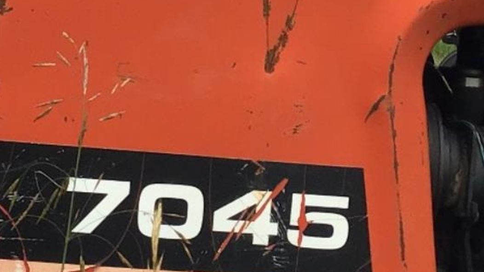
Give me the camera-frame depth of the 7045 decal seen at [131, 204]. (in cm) 136
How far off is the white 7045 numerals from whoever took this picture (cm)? 135
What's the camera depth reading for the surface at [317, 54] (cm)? 135
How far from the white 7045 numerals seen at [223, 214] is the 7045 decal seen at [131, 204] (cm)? 9
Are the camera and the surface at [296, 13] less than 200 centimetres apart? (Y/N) Y
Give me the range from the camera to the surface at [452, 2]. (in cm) 135
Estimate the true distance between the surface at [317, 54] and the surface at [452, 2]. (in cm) 15
